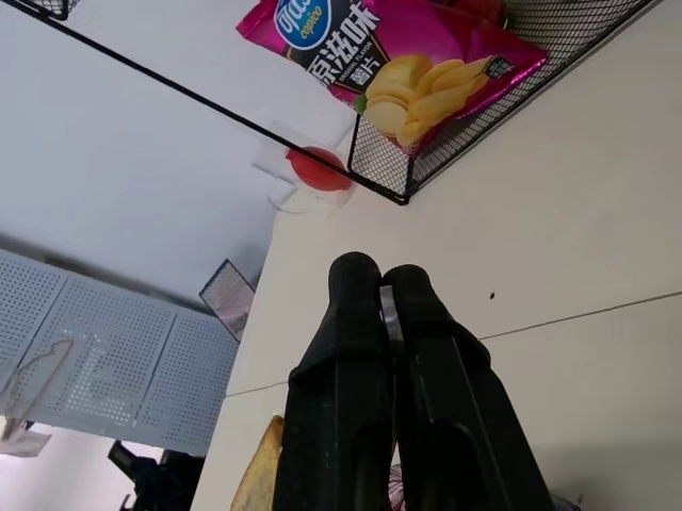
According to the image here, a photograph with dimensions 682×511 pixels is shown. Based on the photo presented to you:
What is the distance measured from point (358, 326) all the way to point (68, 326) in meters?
1.59

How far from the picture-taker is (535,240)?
0.24 m

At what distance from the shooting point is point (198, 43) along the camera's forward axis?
0.59 metres

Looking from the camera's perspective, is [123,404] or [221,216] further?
[123,404]

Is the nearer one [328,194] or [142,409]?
[328,194]

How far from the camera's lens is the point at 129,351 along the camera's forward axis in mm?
1444

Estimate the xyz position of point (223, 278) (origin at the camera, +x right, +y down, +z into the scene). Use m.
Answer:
(-0.298, 0.062, 1.106)

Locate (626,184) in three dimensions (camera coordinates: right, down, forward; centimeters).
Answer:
(14.0, -3.4, 19.9)

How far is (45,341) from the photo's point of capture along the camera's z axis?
133.2cm

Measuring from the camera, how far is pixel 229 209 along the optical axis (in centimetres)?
94.8

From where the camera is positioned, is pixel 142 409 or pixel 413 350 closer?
pixel 413 350

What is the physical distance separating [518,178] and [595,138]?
52 millimetres

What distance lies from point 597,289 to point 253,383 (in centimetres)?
49.9

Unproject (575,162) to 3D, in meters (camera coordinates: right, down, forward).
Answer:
(0.135, -0.052, 0.232)

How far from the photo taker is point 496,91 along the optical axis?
0.30 m

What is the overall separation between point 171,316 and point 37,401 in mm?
470

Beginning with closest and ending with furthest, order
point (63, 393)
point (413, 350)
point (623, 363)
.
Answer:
point (413, 350) → point (623, 363) → point (63, 393)

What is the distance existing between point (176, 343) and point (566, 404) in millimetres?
1527

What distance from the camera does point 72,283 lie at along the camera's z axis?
141.6 cm

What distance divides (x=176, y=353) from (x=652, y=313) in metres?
1.56

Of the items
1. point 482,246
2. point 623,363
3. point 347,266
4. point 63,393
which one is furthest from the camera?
point 63,393

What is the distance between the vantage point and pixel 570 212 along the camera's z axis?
22.2 centimetres

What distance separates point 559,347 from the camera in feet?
0.65
